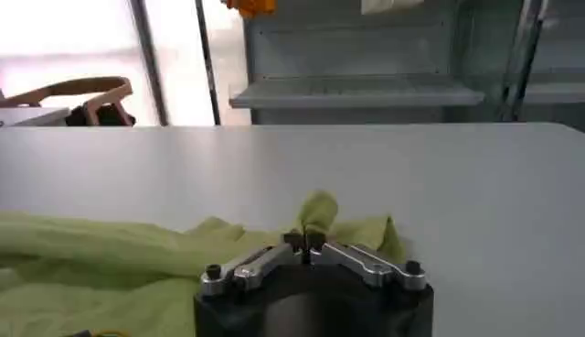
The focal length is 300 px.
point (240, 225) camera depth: 29.4 centimeters
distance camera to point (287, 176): 39.6 centimeters
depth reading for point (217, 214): 32.1 centimeters
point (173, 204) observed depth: 34.5 centimeters
